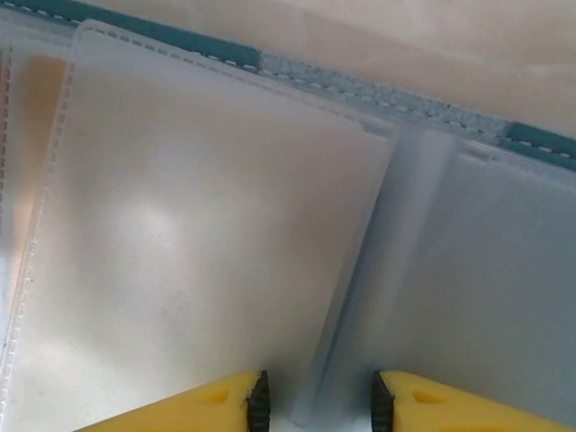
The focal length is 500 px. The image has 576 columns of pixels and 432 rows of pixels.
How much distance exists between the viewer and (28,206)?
0.337 ft

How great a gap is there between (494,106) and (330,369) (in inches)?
2.14

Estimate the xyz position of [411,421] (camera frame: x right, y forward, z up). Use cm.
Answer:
(1.7, 7.0, -2.9)

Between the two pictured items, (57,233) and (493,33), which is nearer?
(493,33)

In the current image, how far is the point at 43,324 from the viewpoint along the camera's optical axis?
107mm

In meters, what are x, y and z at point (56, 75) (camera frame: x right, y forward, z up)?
(-0.043, 0.095, 0.026)

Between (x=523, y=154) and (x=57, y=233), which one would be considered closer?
(x=523, y=154)

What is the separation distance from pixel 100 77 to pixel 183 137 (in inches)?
0.77

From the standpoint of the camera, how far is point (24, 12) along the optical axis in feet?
0.313

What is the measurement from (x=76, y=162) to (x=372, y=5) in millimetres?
61

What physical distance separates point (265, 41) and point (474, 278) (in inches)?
2.12

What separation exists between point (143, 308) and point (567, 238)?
0.077 metres

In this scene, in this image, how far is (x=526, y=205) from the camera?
0.077 metres

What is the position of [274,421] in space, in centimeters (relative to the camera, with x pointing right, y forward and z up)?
(-0.2, 9.8, -4.0)

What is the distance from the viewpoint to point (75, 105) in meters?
0.094

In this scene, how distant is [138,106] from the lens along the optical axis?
90 millimetres

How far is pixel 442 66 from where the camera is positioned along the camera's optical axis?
0.079 m

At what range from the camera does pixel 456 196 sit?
0.261 ft

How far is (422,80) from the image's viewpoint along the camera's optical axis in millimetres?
81

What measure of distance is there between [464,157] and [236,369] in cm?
5.7
